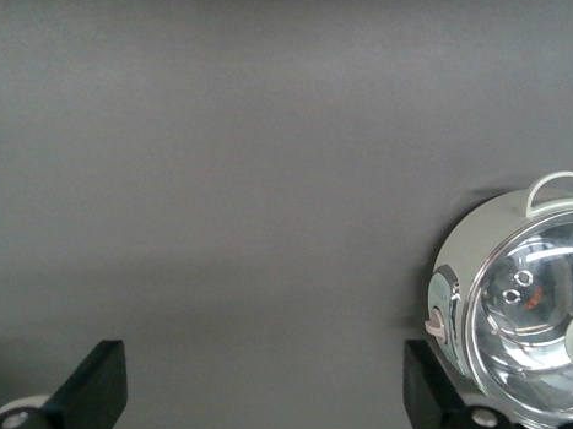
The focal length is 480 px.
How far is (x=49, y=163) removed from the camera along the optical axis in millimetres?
601

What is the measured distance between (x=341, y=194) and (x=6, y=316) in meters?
0.48

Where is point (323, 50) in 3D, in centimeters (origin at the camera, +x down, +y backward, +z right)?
(-19.8, -56.4, 4.4)

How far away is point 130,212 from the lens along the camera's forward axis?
0.61 meters

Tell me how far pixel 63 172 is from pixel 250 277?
276 millimetres

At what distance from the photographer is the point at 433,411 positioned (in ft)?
0.39

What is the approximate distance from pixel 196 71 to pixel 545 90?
0.42 meters

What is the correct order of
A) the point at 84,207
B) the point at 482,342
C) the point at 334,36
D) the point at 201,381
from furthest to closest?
the point at 201,381
the point at 84,207
the point at 334,36
the point at 482,342

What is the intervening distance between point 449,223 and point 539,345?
172 mm

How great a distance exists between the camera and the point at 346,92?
1.877ft

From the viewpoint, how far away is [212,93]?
57.7 cm

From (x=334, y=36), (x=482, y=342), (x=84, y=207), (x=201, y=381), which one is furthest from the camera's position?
(x=201, y=381)

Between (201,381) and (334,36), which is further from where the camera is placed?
(201,381)

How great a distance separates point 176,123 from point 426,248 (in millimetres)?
352

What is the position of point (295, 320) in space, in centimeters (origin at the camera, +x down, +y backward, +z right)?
(13.9, -63.1, 1.1)

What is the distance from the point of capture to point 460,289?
0.49m

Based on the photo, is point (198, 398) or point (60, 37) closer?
point (60, 37)

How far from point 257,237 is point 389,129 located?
214mm

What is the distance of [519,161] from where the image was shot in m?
0.58

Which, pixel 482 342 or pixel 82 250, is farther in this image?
pixel 82 250

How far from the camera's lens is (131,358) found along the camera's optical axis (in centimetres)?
64.9

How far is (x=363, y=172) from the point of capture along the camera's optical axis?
590 millimetres

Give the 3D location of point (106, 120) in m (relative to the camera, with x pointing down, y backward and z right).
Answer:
(-0.118, -0.588, -0.226)
